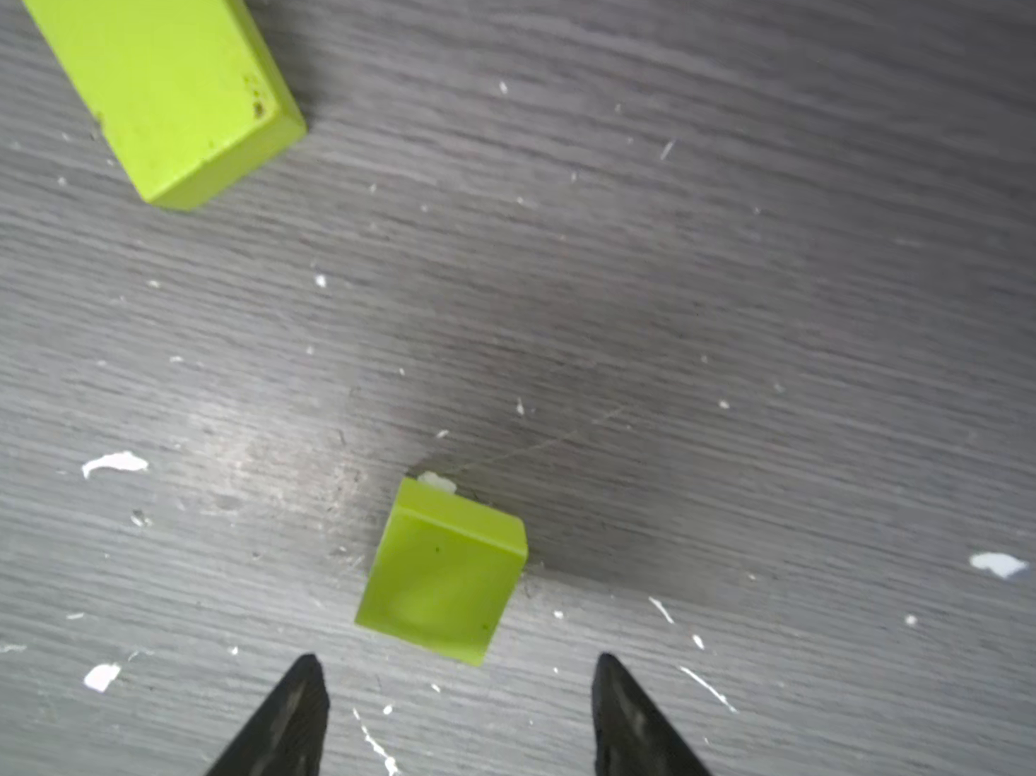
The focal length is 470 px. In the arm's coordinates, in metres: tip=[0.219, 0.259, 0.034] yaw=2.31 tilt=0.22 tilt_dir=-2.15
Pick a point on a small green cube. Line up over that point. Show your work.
Small green cube: pixel (444, 571)
Spot straight below the gripper: (472, 667)
Offset right in the picture ≈ -0.005 m
Offset up in the picture ≈ 0.021 m
Picture right, in the arm's axes = (cos(yaw), sin(yaw)) = (cos(2.31), sin(2.31)) = (-0.674, 0.739)
Picture up, in the arm's axes = (-sin(yaw), cos(yaw)) = (-0.739, -0.674)
Move = offset right × picture right + offset up × picture up = -0.005 × (-0.674, 0.739) + 0.021 × (-0.739, -0.674) = (-0.012, -0.018) m
Target = tip + move = (0.219, 0.259) + (-0.012, -0.018) = (0.207, 0.241) m
Distance to move = √((-0.012)² + (-0.018)²) = 0.022 m
Lined up to begin with (within 0.02 m)? 0.022 ≥ 0.02, so no
